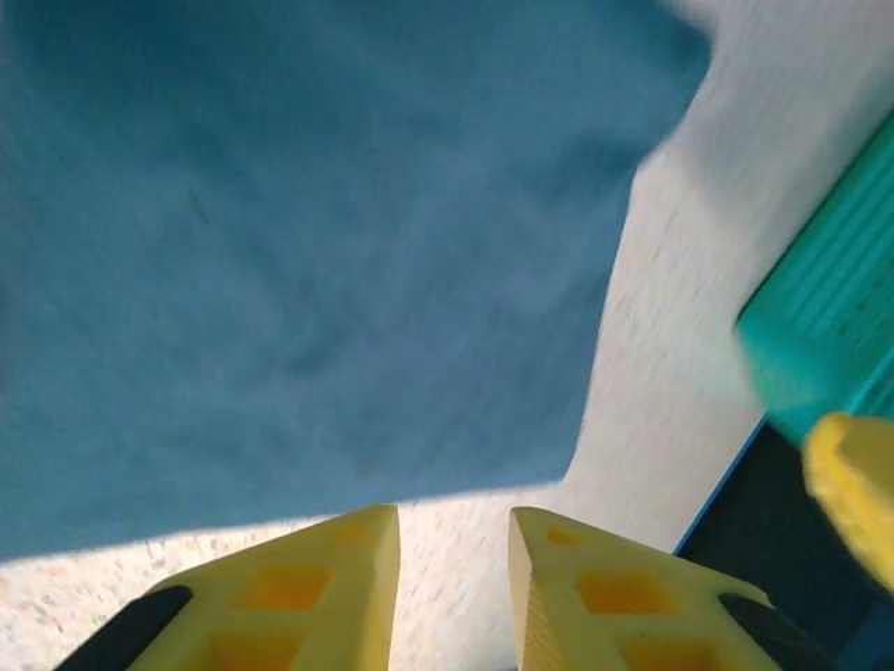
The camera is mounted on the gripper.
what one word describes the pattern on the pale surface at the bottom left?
speckled
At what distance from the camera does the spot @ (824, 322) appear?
approx. 386 millimeters
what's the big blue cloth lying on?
the blue cloth is lying on a pale surface.
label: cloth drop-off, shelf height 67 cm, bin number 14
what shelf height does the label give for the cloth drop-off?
67 cm
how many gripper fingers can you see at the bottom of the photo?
two fingers
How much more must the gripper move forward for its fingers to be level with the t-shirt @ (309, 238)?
approx. 87 millimeters
